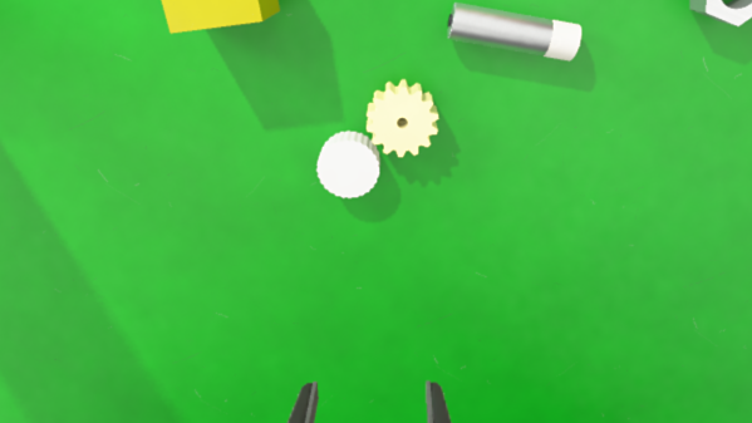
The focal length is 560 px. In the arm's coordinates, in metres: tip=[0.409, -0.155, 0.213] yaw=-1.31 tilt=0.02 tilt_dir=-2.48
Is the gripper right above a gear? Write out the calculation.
Gear: pixel (402, 107)
Going straight down, the gripper lands at: (384, 132)
Gap right in the image ≈ 0.010 m
Gap up in the image ≈ 0.013 m
Image right, in the arm's axes = (cos(yaw), sin(yaw)) = (cos(-1.31), sin(-1.31)) = (0.258, -0.966)
Image up, in the arm's axes = (-sin(yaw), cos(yaw)) = (0.966, 0.258)
Move = gap right · image right + gap up · image up = 0.010 · (0.258, -0.966) + 0.013 · (0.966, 0.258) = (0.015, -0.006) m
Target = tip + move = (0.409, -0.155) + (0.015, -0.006) = (0.424, -0.161) m
Length of the move = √(0.015² + (-0.006)²) = 0.016 m
Lined up (within 0.02 m)? 0.016 < 0.02, so yes
